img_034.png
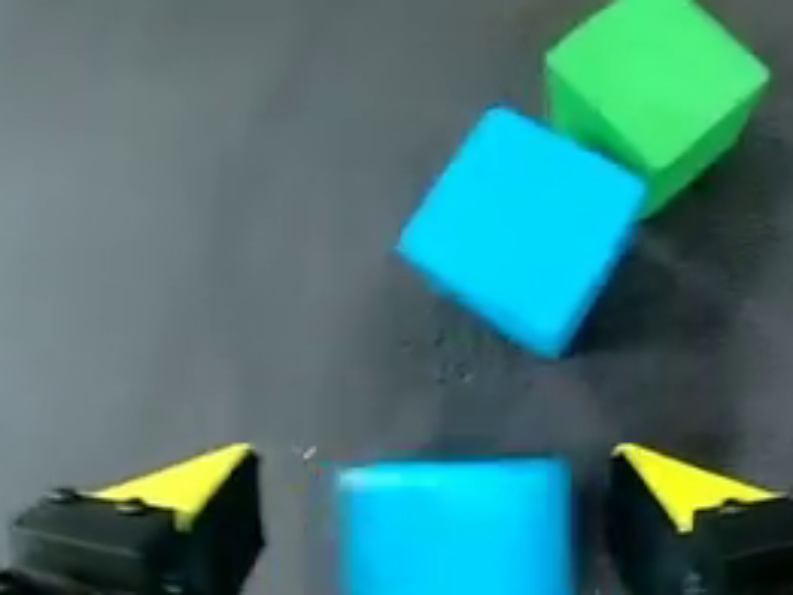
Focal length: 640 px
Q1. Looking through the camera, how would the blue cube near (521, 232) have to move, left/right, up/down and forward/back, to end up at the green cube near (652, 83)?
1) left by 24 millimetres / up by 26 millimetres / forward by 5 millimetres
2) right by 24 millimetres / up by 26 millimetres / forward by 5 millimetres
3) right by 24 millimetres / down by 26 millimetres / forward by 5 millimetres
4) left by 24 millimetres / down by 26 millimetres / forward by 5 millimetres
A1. 2

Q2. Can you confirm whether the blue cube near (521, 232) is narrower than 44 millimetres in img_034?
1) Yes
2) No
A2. 1

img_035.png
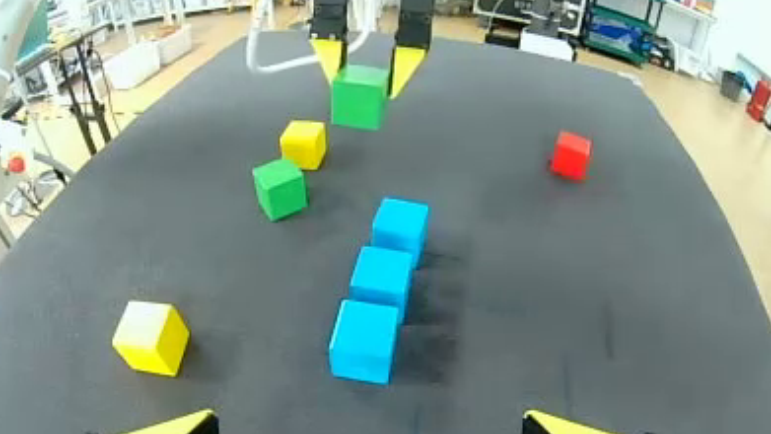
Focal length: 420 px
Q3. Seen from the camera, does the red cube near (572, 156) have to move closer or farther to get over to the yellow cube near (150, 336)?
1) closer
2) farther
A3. 1

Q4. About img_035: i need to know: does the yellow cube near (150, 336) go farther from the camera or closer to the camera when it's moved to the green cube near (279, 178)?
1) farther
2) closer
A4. 1

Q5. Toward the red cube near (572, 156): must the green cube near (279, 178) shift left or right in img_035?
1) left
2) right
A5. 2

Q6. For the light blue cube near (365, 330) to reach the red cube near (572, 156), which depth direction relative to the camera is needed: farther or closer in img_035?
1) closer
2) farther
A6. 2

